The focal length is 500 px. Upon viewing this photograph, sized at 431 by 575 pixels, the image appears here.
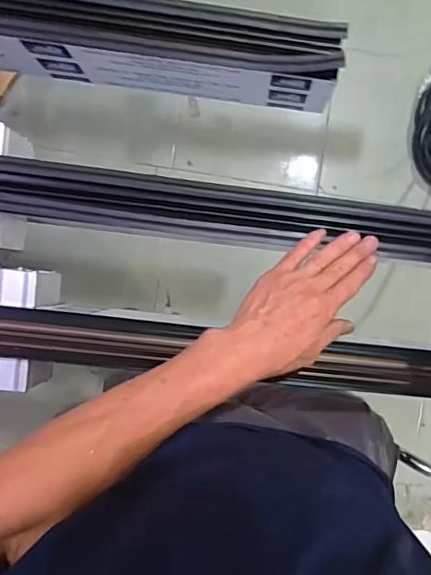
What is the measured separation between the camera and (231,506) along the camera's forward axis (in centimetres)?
31.2

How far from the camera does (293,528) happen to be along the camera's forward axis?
11.54 inches

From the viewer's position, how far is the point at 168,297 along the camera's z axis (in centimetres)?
142.7

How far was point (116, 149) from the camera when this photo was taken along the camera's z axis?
1474 millimetres

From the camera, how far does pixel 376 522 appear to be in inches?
13.78

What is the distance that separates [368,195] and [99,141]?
0.78 m

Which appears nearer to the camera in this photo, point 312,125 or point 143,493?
point 143,493

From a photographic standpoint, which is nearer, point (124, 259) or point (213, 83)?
point (213, 83)

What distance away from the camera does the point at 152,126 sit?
1.44m

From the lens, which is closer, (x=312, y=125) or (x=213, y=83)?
(x=213, y=83)

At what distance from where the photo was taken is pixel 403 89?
157.1cm

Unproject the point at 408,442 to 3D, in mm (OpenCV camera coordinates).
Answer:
(571, 460, 1395)

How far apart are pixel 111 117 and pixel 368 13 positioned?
2.818ft

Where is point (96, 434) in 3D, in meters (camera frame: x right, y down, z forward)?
(-0.085, 0.108, 0.377)

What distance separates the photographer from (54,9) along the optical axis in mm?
517

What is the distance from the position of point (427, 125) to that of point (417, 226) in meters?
0.96

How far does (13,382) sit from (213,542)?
331mm

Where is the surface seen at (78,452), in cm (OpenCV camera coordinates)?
(-9.5, 11.8, 36.8)

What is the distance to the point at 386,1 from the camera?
1519 mm

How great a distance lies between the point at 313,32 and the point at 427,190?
0.99 m

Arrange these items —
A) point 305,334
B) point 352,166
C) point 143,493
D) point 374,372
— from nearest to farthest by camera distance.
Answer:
point 143,493 → point 305,334 → point 374,372 → point 352,166

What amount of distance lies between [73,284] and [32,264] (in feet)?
0.40

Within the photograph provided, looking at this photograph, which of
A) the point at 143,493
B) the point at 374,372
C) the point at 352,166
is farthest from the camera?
the point at 352,166
